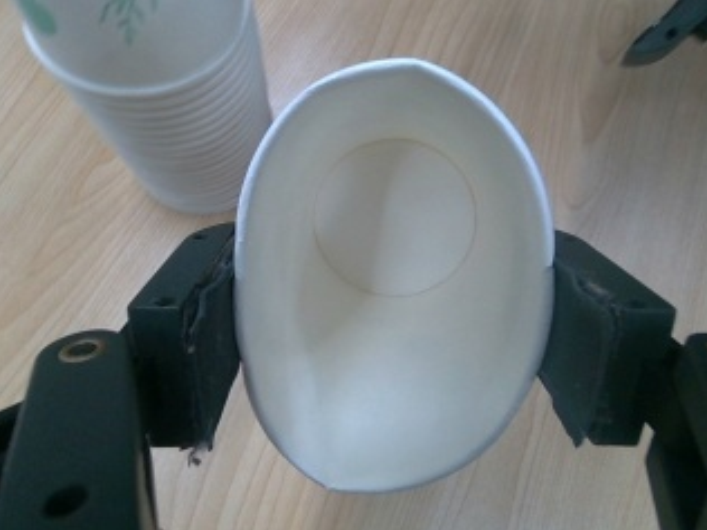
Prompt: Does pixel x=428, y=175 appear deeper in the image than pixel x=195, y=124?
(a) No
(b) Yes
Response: a

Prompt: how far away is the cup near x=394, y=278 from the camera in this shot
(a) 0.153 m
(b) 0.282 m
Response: a

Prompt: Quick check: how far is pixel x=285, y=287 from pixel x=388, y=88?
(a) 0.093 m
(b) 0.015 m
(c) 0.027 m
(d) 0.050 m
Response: d

